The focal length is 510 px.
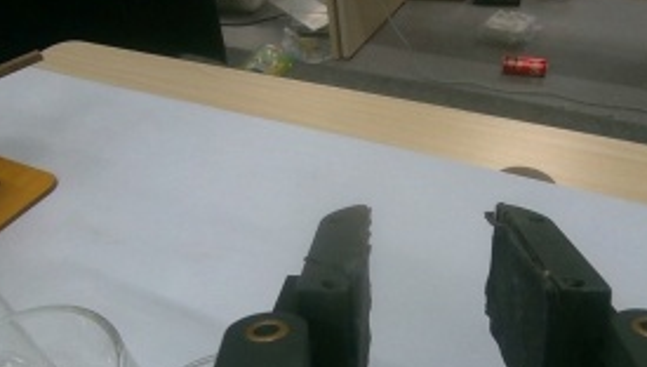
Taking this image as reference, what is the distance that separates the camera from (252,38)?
2.093 m

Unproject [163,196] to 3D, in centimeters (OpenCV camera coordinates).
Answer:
(-10.9, 1.0, 37.1)

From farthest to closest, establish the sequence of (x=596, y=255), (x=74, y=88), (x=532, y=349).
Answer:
(x=74, y=88), (x=596, y=255), (x=532, y=349)

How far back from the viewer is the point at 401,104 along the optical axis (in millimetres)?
461

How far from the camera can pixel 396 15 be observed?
2.142 metres

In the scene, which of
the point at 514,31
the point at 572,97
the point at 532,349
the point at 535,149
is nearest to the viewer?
the point at 532,349

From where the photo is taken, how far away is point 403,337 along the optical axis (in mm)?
259

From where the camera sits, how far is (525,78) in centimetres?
167.6

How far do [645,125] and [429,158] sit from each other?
1384mm

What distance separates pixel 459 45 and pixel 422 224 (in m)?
1.728

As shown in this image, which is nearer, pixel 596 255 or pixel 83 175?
pixel 596 255

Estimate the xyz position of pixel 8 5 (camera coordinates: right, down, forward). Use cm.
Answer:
(-72.1, -40.8, 129.8)

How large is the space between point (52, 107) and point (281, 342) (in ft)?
1.580

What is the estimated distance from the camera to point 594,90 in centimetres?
159.0

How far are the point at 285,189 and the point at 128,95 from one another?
0.683 ft

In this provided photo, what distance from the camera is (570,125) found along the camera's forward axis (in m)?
1.459

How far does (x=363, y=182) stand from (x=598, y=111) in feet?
4.683

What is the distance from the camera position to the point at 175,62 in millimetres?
569

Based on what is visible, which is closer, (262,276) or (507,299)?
(507,299)

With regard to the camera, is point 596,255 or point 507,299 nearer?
point 507,299

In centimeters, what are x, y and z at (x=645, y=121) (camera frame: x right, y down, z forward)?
(96.9, -19.0, 144.1)

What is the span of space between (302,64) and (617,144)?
5.216ft

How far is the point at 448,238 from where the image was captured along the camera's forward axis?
0.305 metres
